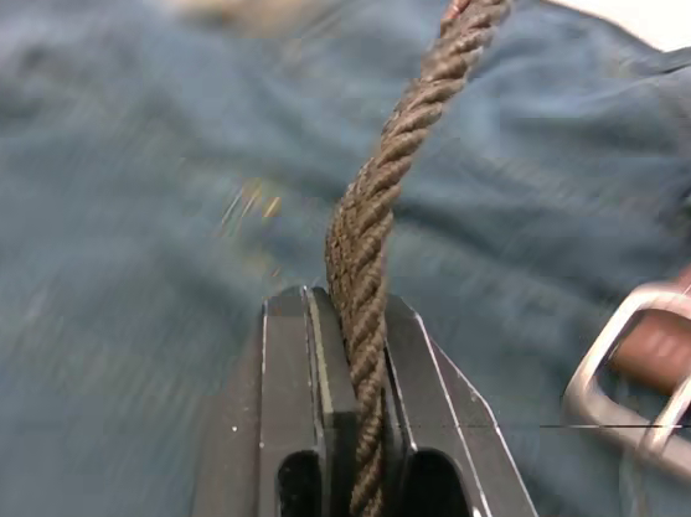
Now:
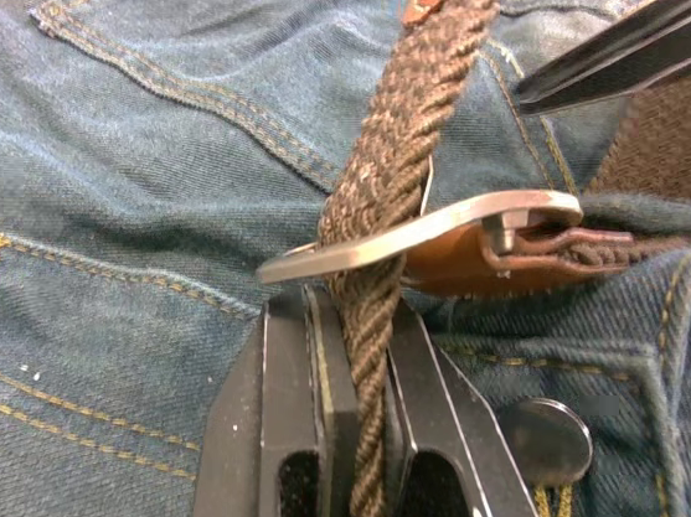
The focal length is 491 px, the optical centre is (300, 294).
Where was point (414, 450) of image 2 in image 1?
on the gripper
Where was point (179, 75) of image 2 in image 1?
hidden
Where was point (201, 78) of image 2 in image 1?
hidden
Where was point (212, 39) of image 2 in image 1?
hidden
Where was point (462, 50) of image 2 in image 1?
moved
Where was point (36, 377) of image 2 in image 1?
hidden
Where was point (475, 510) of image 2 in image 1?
on the gripper
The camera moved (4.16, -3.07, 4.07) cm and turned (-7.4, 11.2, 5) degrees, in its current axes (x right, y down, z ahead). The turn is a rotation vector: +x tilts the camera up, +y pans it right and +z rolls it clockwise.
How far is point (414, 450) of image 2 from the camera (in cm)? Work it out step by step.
Match in image 1: it moves with the camera, so can't triangulate
Estimated depth: about 5.5 cm
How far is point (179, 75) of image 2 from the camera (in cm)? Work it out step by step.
Match in image 1: hidden, so can't triangulate
Estimated depth: about 16.9 cm
